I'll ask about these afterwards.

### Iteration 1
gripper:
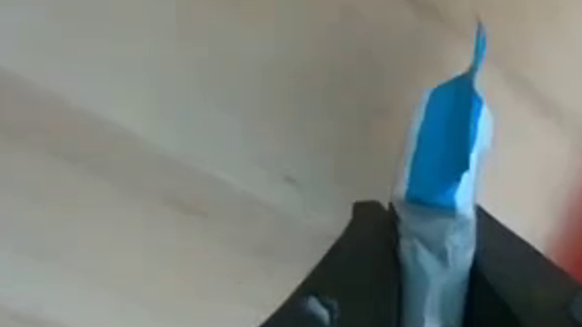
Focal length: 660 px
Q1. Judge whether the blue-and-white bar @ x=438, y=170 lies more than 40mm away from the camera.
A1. yes

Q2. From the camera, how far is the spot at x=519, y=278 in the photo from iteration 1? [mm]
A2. 75


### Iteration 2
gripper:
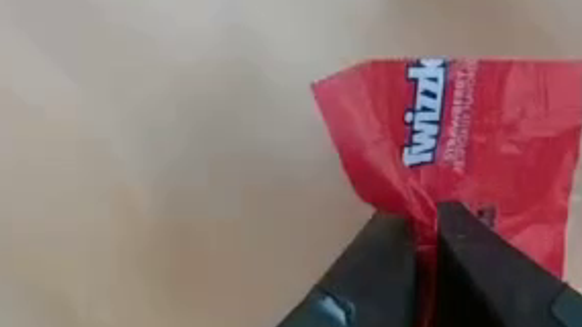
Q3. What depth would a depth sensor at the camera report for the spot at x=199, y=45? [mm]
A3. 162

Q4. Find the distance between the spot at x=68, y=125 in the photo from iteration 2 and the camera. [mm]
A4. 169

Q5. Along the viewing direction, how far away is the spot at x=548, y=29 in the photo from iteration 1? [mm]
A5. 101

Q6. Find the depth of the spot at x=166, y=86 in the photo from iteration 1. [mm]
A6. 106

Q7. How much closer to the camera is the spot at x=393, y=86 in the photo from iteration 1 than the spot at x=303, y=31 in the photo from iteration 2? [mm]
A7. 51

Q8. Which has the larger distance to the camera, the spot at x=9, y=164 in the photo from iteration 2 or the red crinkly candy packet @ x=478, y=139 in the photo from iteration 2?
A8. spot at x=9, y=164 in the photo from iteration 2

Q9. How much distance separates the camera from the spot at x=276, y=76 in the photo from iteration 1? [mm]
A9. 106

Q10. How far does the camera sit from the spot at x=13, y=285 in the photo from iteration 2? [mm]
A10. 176

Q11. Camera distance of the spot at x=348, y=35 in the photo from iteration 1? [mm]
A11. 102

